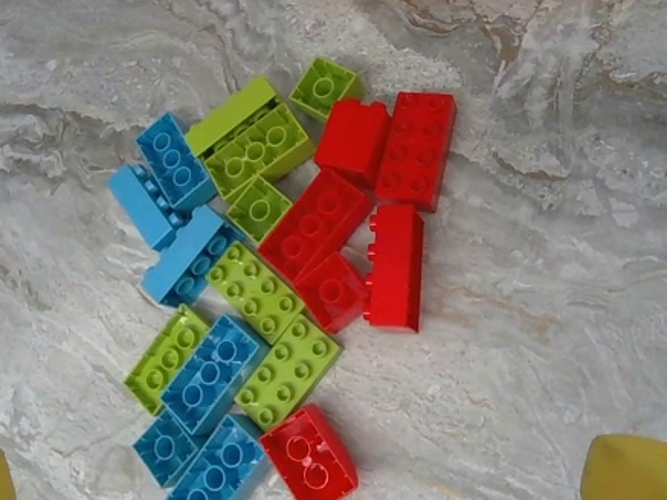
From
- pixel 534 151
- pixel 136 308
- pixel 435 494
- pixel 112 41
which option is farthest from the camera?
pixel 112 41

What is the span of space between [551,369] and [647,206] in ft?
0.309

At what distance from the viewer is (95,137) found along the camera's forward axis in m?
0.436

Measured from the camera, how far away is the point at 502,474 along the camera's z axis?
297 millimetres

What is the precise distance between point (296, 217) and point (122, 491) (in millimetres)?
201

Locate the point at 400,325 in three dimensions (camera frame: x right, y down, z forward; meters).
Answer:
(0.033, 0.037, 0.298)

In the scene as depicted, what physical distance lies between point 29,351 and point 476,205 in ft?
1.047

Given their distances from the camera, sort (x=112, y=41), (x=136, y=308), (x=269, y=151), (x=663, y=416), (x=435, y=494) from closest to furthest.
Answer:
(x=663, y=416) → (x=435, y=494) → (x=269, y=151) → (x=136, y=308) → (x=112, y=41)

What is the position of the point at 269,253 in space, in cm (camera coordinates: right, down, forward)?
(-3.7, 0.2, 34.3)

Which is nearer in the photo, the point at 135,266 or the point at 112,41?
the point at 135,266

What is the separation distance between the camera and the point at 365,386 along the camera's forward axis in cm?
32.8

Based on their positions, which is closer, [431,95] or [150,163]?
[431,95]

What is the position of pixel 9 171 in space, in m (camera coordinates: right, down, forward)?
(-0.259, -0.063, 0.458)

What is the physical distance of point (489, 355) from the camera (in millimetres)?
312

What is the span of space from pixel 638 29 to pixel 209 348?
0.295 metres

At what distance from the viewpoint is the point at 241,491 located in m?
0.318

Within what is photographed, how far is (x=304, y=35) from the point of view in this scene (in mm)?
397

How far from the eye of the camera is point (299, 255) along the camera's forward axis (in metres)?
0.335

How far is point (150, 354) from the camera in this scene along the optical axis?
364 mm

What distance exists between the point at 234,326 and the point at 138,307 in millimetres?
82

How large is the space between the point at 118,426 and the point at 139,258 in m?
0.110

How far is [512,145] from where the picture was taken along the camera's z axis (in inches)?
13.16
